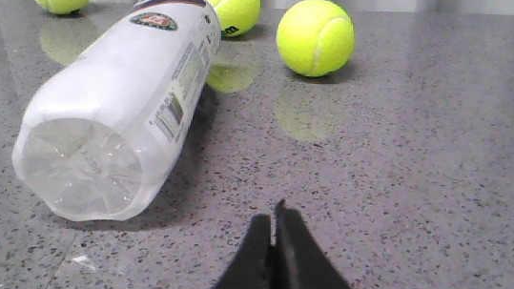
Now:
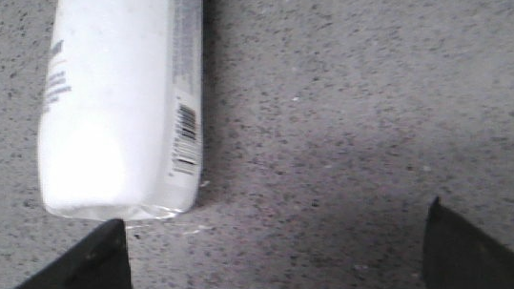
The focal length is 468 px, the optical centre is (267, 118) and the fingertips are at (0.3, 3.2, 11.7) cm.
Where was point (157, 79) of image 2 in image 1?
[159, 66]
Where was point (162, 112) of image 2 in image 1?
[158, 81]
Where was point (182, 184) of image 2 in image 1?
[159, 140]
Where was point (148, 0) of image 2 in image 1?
[165, 39]
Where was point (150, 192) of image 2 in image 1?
[128, 118]
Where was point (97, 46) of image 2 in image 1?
[119, 43]
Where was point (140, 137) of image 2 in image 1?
[134, 84]
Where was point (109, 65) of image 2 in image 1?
[124, 49]
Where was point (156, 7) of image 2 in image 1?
[170, 43]
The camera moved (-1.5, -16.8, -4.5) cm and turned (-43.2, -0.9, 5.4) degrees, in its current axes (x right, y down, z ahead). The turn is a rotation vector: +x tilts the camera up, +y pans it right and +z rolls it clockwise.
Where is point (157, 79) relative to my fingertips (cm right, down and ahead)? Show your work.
Same point in image 1: (159, 66)
Lens distortion: small
Corrected for the turn = (159, 66) rotated by (43.2, 0.9, -5.4) degrees = (84, -408)
Parallax in y = -408 - 79 = -487 px
Pixels from centre = -408 - 118 = -526 px
Depth = (focal length * move down - pixels from centre * move ahead) / parallax = (468 * (-16.8) - (-526) * (-4.5)) / (-487) = (-7862.4 - 2367) / (-487) = -10229.4 / (-487) = 21.0 cm
Right of the camera = (x - centre x) * depth / focal length = (157 - 267) * 21.0 / 468 = -4.9 cm
Down from the camera = (y - centre y) * depth / focal length = (79 - 118) * 21.0 / 468 = -1.8 cm
From the fingertips = (right, down, depth) - fingertips = (-4.9, -1.8, 21.0) - (0.3, 3.2, 11.7) = (-5.2, -5.0, 9.3) cm
Between the fingers? no
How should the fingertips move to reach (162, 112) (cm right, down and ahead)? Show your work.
Same point in image 1: (158, 81)
Lens distortion: small
Corrected for the turn = (158, 81) rotated by (43.2, 0.9, -5.4) degrees = (91, -375)
Parallax in y = -375 - 112 = -487 px
Pixels from centre = -375 - 118 = -493 px
Depth = (focal length * move down - pixels from centre * move ahead) / parallax = (468 * (-16.8) - (-493) * (-4.5)) / (-487) = (-7862.4 - 2218.5) / (-487) = -10080.9 / (-487) = 20.7 cm
Right of the camera = (x - centre x) * depth / focal length = (162 - 267) * 20.7 / 468 = -4.6 cm
Down from the camera = (y - centre y) * depth / focal length = (112 - 118) * 20.7 / 468 = -0.3 cm
From the fingertips = (right, down, depth) - fingertips = (-4.6, -0.3, 20.7) - (0.3, 3.2, 11.7) = (-4.9, -3.5, 9.0) cm
Between the fingers? no
